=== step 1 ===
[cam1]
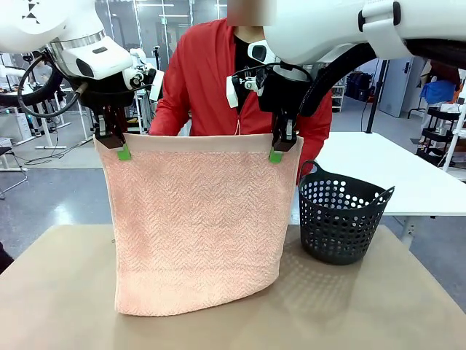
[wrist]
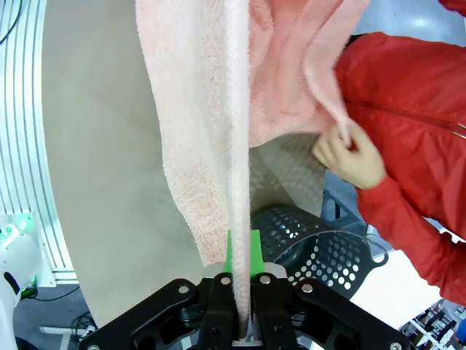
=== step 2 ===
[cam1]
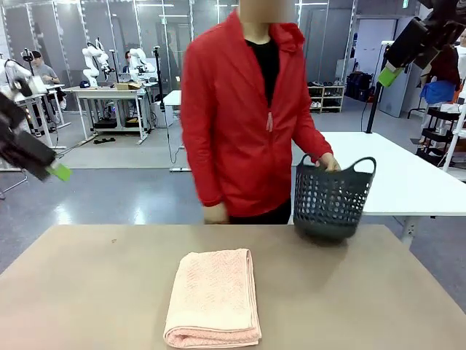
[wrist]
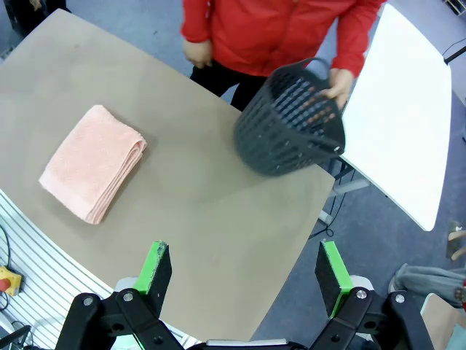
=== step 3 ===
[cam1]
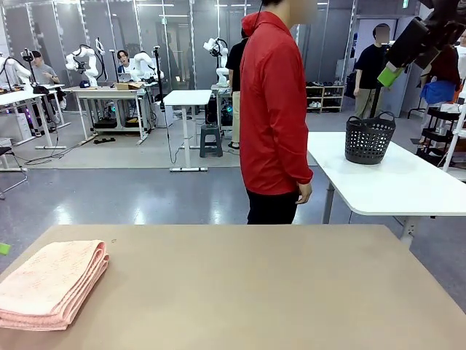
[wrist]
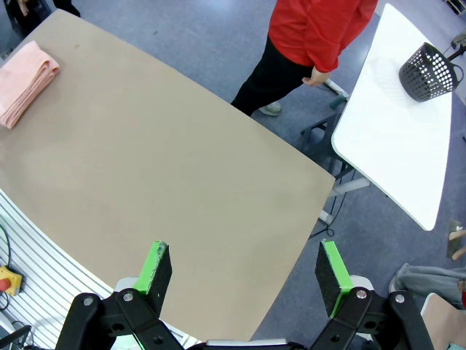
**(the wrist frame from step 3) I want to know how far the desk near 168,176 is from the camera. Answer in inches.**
26.5 in from the camera.

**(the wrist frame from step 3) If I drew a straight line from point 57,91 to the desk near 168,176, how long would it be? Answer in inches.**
Looks like 17.8 in.

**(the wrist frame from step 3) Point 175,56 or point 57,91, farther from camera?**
Point 175,56, it's more distant.

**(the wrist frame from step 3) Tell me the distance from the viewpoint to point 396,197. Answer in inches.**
It's about 33.1 in away.

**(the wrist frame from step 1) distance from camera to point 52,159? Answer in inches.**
Roughly 16.6 in.

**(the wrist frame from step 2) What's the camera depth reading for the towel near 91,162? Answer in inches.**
It's 23.2 in away.

